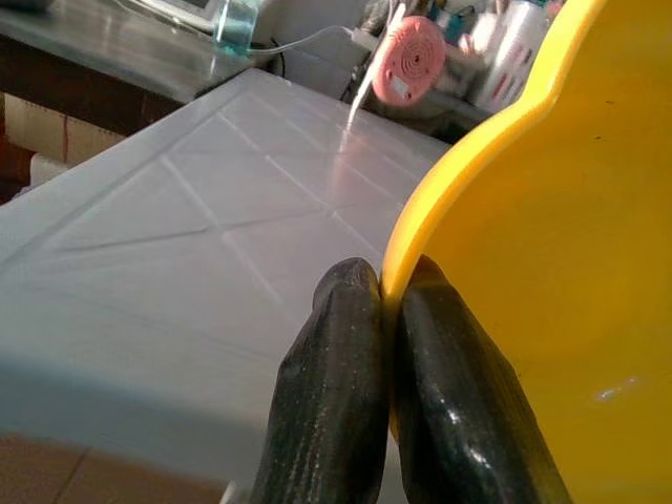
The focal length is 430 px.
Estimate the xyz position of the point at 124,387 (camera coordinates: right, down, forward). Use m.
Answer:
(-0.076, 0.052, 0.152)

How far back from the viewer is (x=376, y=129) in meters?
0.714

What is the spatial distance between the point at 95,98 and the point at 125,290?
443 mm

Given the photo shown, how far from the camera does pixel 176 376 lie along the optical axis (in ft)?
0.539

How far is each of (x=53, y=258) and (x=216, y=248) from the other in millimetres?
82

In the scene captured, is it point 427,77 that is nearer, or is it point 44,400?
point 44,400

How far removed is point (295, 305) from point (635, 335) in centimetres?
15.2

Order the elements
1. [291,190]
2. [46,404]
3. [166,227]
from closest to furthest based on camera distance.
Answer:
[46,404], [166,227], [291,190]

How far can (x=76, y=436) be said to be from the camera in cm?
13.9

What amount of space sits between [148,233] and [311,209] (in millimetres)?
141

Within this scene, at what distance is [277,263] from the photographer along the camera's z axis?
10.23 inches

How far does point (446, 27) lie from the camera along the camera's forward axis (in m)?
0.964

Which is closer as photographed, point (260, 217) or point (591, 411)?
point (591, 411)

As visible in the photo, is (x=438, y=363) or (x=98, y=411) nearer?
(x=438, y=363)

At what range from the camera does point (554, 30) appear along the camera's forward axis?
76mm

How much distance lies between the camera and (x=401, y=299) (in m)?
0.076

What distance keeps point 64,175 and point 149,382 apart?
16.4cm

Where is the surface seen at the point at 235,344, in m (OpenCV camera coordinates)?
(-0.044, 0.045, 0.190)

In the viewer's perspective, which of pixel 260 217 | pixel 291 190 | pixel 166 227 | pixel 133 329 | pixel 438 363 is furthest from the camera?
pixel 291 190

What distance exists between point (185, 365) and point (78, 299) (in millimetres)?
54

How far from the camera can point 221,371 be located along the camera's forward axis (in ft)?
0.573

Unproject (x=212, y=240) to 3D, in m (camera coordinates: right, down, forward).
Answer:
(-0.073, -0.002, 0.253)

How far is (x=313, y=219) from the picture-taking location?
331 mm
